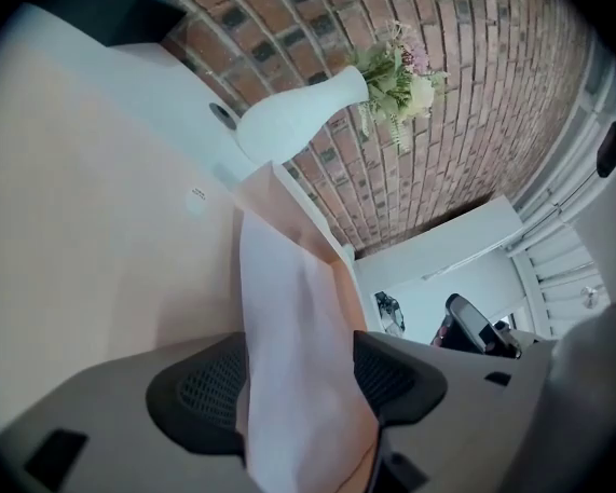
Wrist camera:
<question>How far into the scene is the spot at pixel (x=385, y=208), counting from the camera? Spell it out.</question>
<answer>seven hundred forty-one millimetres</answer>
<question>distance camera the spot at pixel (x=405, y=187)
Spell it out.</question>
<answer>six hundred twenty-six millimetres</answer>
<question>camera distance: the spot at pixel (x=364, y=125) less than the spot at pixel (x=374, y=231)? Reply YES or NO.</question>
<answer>YES</answer>
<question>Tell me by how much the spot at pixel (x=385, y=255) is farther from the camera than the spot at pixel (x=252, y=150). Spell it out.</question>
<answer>seven hundred ninety-six millimetres</answer>
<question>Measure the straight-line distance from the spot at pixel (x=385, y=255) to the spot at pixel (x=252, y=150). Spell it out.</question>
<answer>one thousand eighteen millimetres</answer>
